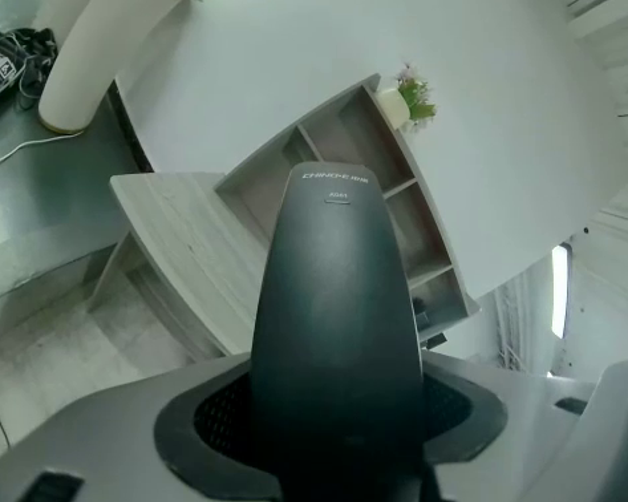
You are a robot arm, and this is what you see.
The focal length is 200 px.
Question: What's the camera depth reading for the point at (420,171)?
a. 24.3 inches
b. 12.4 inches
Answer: a. 24.3 inches

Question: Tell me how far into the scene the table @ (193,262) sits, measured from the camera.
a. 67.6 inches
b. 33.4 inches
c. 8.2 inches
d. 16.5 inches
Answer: d. 16.5 inches

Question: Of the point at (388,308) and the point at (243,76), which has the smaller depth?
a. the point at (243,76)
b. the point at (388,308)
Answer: b. the point at (388,308)

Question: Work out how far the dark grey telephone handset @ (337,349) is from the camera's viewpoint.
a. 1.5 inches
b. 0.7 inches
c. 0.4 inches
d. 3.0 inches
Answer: d. 3.0 inches

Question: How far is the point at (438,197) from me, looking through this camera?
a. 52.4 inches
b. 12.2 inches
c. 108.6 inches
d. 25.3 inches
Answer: d. 25.3 inches

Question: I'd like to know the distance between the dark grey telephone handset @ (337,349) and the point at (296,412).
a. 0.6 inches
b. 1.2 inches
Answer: b. 1.2 inches

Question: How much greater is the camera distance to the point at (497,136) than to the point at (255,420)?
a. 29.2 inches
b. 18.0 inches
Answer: b. 18.0 inches

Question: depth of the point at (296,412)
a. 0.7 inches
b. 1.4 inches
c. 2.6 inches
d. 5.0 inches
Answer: c. 2.6 inches

